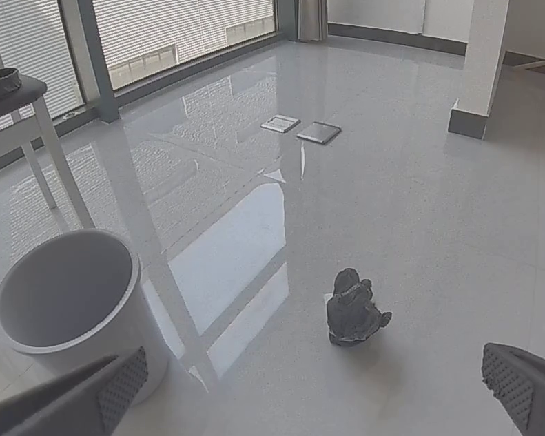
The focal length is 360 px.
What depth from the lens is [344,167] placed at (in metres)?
1.063

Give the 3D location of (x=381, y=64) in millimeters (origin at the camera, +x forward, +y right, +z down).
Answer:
(1818, 604, -857)

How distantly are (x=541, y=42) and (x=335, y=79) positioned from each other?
128.8cm

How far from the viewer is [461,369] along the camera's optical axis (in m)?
0.555

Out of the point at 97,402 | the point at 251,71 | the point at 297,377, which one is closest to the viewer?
the point at 97,402

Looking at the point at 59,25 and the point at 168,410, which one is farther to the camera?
the point at 59,25

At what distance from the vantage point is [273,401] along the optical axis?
0.562 m

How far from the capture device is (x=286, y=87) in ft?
5.231

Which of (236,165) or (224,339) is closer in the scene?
(224,339)

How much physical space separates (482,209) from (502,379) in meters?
0.927

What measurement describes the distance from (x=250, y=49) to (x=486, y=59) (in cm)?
149.3

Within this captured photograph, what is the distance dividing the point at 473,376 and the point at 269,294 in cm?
41.8

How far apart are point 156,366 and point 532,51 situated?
2343 millimetres

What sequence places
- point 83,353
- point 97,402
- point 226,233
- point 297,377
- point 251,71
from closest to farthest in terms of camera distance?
point 97,402
point 83,353
point 297,377
point 226,233
point 251,71

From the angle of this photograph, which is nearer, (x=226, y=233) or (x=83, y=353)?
(x=83, y=353)

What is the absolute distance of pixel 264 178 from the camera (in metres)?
1.044

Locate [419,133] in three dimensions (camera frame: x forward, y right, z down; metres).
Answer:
(1.196, 0.530, -0.302)

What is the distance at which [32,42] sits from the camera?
116.1 centimetres

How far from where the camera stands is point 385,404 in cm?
53.3

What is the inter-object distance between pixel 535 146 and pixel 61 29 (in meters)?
1.908

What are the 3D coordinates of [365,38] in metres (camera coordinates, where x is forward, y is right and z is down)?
(2.266, 0.646, -1.263)

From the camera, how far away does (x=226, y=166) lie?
3.632ft

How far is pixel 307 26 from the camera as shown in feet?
7.110
